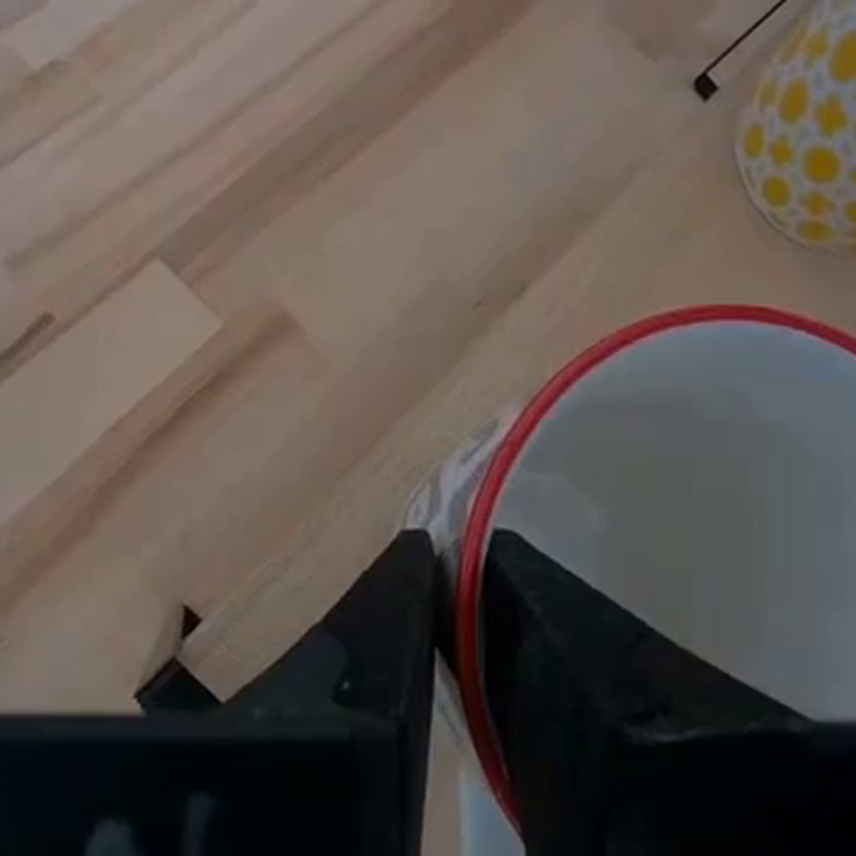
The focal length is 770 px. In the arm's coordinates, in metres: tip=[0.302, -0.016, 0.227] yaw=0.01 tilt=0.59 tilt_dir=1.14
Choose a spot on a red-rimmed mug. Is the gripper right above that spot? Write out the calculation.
Red-rimmed mug: at (745, 571)
Going straight down, the gripper lands at: (333, 572)
Gap right in the image ≈ 0.061 m
Gap up in the image ≈ -0.001 m
Image right, in the arm's axes = (cos(yaw), sin(yaw)) = (cos(0.01), sin(0.01)) = (1.000, 0.010)
Image up, in the arm's axes = (-sin(yaw), cos(yaw)) = (-0.010, 1.000)
Move = gap right × image right + gap up × image up = 0.061 × (1.000, 0.010) + (-0.001) × (-0.010, 1.000) = (0.061, 0.000) m
New position = tip + move = (0.302, -0.016) + (0.061, 0.000) = (0.363, -0.016) m
Distance to move = √(0.061² + 0.000²) = 0.061 m
Lined up (within 0.02 m)? 0.061 ≥ 0.02, so no
